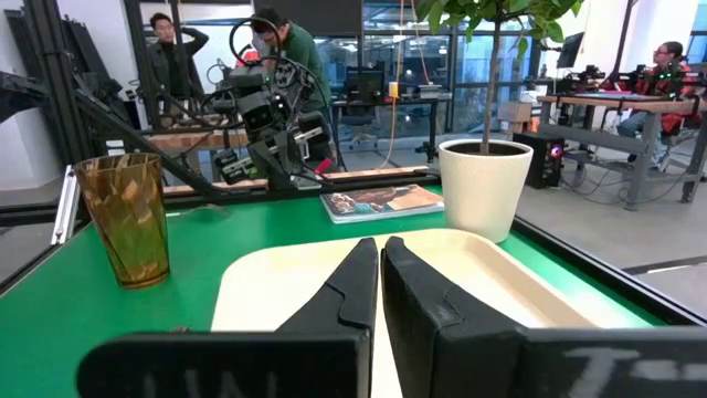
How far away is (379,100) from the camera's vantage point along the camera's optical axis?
13.333 ft

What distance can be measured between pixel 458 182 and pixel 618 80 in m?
3.75

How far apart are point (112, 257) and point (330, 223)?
31.1 cm

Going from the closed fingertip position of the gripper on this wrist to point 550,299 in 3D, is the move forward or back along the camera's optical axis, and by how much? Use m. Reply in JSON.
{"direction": "forward", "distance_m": 0.266}

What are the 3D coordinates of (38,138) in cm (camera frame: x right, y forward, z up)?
(-292.4, 333.3, 53.8)

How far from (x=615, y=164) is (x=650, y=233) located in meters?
0.86

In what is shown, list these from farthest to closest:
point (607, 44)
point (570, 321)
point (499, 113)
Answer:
point (499, 113) → point (607, 44) → point (570, 321)

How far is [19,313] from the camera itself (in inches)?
15.80

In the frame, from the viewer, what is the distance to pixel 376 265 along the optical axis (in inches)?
3.37

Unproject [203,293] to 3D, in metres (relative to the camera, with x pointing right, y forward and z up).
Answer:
(-0.175, 0.428, -0.115)

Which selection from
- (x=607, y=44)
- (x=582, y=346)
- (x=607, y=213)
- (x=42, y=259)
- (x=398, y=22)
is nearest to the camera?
(x=582, y=346)

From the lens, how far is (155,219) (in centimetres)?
43.9

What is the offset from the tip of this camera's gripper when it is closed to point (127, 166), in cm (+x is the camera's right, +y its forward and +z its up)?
(-26.3, 29.5, 5.3)

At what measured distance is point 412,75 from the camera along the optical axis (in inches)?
187.12

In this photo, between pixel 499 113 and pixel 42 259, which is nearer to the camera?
pixel 42 259

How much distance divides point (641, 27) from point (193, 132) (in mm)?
3955

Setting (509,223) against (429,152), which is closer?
(509,223)

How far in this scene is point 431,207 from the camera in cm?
65.1

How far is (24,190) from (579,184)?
5.06 metres

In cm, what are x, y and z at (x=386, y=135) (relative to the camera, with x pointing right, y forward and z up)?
(44.9, 463.8, 78.4)

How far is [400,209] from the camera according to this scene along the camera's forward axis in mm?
648

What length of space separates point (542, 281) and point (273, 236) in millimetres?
381

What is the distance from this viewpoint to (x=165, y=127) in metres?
1.76

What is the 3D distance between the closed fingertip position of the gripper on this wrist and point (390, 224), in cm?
49.4

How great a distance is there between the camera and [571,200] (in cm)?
296.3

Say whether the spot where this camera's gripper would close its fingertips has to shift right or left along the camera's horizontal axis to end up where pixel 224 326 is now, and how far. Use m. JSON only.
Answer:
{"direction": "left", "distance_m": 0.135}

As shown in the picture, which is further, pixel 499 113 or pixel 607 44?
pixel 499 113
